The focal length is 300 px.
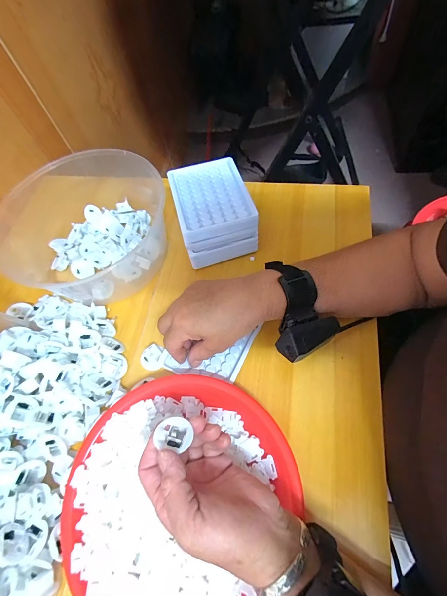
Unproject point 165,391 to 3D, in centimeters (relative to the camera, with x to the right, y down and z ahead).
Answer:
(-6.6, 10.7, 33.7)

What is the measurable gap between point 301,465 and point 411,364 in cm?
17.0

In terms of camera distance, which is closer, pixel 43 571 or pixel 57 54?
pixel 43 571

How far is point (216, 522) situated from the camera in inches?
8.00

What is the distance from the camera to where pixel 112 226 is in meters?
0.473

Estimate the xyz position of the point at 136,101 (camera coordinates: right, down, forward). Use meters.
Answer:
(-0.256, -0.578, 0.871)

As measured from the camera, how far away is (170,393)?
0.338 m

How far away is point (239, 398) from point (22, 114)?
1.939 feet

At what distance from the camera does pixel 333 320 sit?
326 mm

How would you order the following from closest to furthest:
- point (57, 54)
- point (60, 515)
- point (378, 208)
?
1. point (60, 515)
2. point (57, 54)
3. point (378, 208)

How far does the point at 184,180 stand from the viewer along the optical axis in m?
0.420

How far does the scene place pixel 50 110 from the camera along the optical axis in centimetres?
57.9

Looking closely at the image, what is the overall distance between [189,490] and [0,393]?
266 mm

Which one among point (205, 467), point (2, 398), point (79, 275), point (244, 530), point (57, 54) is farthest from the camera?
point (57, 54)

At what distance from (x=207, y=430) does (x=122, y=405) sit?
118mm

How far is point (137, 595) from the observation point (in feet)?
0.870

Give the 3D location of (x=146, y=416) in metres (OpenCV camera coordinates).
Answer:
(-0.084, 0.130, 0.323)

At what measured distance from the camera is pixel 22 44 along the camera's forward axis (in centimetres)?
49.6

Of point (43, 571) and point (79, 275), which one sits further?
point (79, 275)

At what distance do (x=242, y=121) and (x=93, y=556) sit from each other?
137.2 centimetres

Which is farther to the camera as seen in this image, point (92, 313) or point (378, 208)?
point (378, 208)

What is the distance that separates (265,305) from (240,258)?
14.4 cm

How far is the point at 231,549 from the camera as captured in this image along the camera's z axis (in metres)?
0.199
